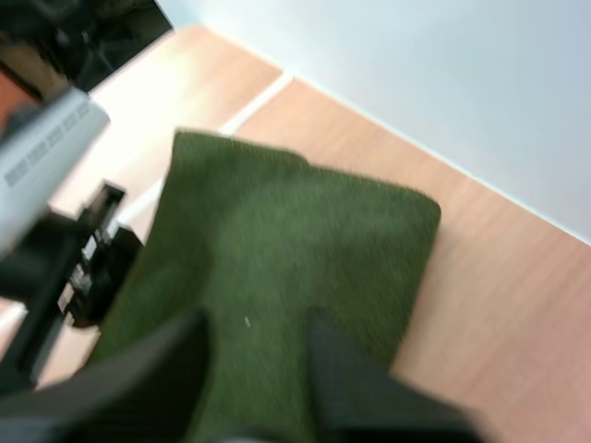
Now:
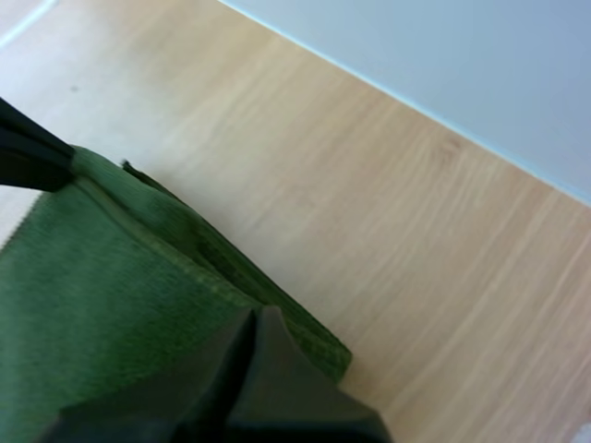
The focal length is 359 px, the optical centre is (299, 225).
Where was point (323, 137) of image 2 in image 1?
[536, 292]
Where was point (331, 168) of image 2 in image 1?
[551, 327]
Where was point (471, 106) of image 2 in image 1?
out of view
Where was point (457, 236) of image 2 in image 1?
out of view
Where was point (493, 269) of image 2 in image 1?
out of view
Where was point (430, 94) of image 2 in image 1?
out of view
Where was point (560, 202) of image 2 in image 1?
out of view
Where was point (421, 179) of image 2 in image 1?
out of view
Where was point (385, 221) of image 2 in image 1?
out of view
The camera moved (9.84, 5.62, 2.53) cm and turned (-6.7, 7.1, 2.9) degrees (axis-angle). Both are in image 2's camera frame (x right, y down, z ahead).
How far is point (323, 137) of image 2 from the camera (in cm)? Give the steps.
In image 1: (536, 292)
Lens distortion: small
With the camera's turn undone = (536, 292) rotated by (6.7, -7.1, -2.9) degrees = (476, 236)
Parallax in x = 476 - 323 = 153 px
Pixels from centre = 476 - 299 = 177 px
Depth = (focal length · move right - pixels from centre · move ahead) / parallax = (359 · 9.84 - 177 · 2.53) / 153 = (3532.56 - 447.81) / 153 = 3084.75 / 153 = 20.2 cm
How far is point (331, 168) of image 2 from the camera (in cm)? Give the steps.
In image 1: (551, 327)
Lens distortion: small
With the camera's turn undone = (551, 327) rotated by (6.7, -7.1, -2.9) degrees = (488, 267)
Parallax in x = 488 - 331 = 157 px
Pixels from centre = 488 - 299 = 189 px
Depth = (focal length · move right - pixels from centre · move ahead) / parallax = (359 · 9.84 - 189 · 2.53) / 157 = (3532.56 - 478.17) / 157 = 3054.39 / 157 = 19.5 cm
